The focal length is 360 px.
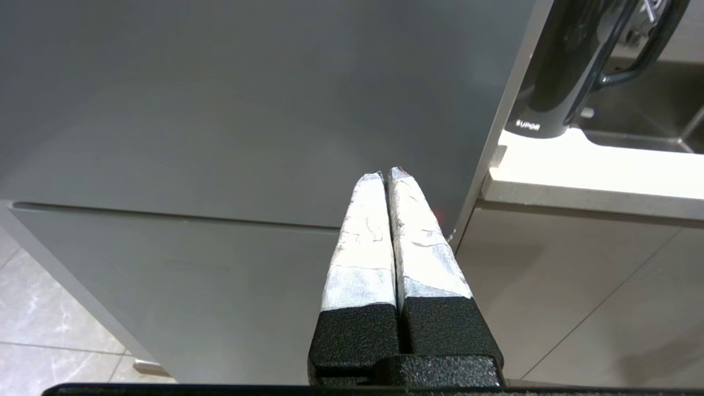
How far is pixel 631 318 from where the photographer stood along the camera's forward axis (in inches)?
29.22

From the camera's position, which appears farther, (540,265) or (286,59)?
(540,265)

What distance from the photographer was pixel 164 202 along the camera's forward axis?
1.444 ft

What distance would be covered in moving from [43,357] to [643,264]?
1.523 m

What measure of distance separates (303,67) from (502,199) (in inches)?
13.41

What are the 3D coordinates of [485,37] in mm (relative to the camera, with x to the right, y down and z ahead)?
(107, -134, 287)

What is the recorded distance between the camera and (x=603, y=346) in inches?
33.50

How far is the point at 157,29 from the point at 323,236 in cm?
28.9

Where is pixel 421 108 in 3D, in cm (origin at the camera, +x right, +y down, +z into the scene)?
(6.4, -8.9, 33.5)

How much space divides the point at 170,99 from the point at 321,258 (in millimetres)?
280

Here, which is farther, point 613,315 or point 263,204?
point 613,315

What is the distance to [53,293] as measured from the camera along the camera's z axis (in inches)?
45.24

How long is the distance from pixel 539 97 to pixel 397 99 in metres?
0.294

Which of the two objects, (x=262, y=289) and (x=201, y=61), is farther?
(x=262, y=289)

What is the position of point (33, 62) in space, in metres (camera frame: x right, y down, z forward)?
(-0.284, -0.125, 0.317)

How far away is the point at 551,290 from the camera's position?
69.3 cm

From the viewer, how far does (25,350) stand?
41.70 inches

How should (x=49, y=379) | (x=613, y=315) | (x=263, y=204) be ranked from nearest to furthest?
(x=263, y=204), (x=613, y=315), (x=49, y=379)

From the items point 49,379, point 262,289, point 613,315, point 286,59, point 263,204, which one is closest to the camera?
point 286,59

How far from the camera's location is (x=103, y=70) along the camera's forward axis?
319mm

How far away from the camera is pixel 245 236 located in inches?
18.89

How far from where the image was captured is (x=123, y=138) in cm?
37.2

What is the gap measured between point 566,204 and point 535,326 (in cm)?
42.0
